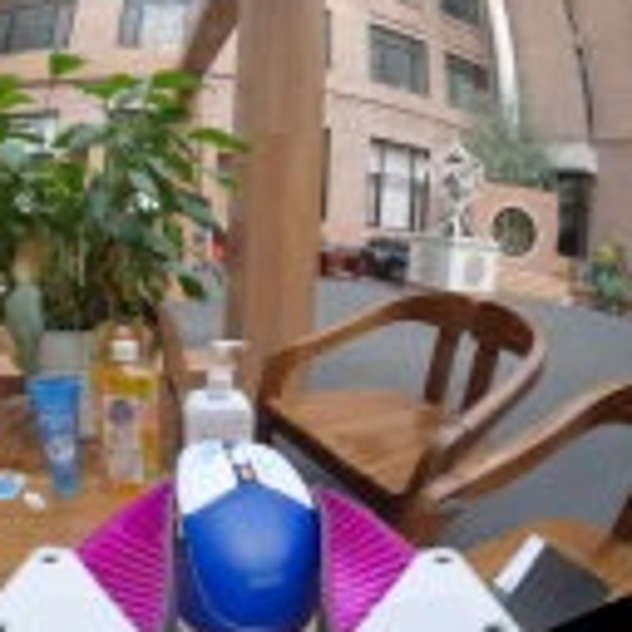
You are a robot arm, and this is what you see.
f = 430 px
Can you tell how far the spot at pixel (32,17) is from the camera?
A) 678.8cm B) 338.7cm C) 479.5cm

C

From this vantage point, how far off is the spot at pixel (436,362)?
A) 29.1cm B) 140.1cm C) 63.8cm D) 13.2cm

B

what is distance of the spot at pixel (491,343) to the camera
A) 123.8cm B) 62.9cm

A

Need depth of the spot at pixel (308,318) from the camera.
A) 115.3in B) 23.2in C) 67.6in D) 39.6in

C

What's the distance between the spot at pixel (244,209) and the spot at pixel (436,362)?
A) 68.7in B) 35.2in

B

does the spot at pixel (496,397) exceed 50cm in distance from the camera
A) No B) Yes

B

